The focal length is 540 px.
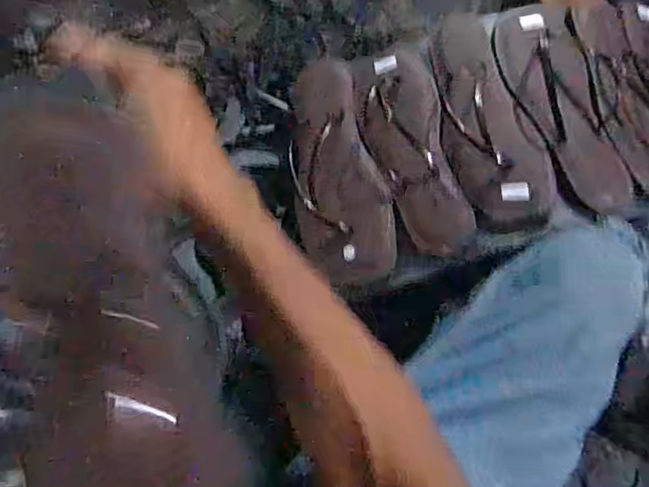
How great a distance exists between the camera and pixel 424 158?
0.529 m

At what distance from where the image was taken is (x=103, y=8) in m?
0.632

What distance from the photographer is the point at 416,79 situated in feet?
1.819

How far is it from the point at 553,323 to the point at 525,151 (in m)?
0.157

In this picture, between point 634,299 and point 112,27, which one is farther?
point 112,27

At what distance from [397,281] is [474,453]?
155mm

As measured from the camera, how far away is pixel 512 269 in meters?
0.489

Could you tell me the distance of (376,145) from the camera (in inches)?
21.69

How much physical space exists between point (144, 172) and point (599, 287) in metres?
0.389

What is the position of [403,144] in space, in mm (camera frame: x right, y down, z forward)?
(81, -101, 541)

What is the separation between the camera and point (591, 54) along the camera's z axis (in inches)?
21.36

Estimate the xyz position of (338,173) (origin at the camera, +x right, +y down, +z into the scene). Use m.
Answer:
(0.015, -0.073, 0.554)

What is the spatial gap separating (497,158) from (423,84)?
11.6 centimetres

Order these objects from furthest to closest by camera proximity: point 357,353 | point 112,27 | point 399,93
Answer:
point 112,27
point 399,93
point 357,353

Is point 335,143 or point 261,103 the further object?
point 261,103

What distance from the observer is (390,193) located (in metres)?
0.535

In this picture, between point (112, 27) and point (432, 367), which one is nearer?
point (432, 367)

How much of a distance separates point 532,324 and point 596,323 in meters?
0.054

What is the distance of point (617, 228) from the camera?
49.1 centimetres

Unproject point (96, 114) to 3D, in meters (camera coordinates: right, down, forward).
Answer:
(-0.142, -0.081, 0.337)

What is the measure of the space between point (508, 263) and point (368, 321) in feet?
0.452

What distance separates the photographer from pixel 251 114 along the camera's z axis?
2.110 feet

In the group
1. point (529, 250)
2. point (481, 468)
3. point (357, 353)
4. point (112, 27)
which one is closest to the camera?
point (357, 353)
